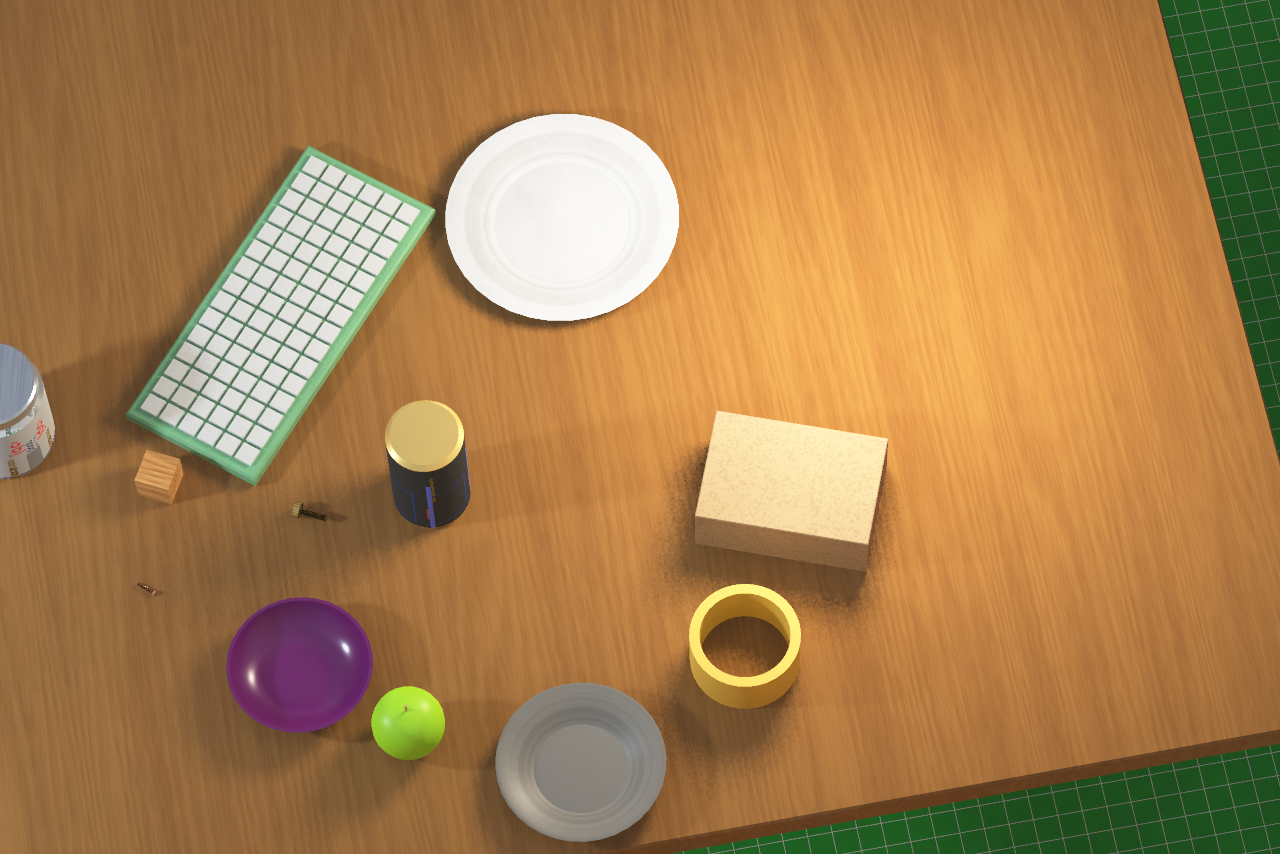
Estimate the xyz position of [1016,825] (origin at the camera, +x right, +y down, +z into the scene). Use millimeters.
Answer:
(372, 394, 5134)

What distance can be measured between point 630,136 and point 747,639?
1.590 feet

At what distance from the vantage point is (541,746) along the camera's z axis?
4.328m

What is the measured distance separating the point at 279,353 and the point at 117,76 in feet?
1.063

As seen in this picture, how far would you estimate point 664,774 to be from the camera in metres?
4.298

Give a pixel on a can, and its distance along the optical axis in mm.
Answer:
[428, 463], 4311 mm

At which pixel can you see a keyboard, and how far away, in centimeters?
(281,315), 449.1 centimeters

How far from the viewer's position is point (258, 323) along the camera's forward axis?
4.488 m

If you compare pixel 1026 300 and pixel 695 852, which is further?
pixel 695 852

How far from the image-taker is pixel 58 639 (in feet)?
14.377

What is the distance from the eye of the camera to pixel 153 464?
4.417m

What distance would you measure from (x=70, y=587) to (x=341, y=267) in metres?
0.370

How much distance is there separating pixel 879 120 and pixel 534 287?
1.135 ft

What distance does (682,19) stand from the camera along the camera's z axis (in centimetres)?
463.0

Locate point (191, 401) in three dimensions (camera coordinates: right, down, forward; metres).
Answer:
(-0.385, -0.022, 4.458)

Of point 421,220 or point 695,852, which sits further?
point 695,852

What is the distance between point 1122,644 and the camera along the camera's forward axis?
14.309 ft

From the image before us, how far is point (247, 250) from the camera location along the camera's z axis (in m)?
4.519
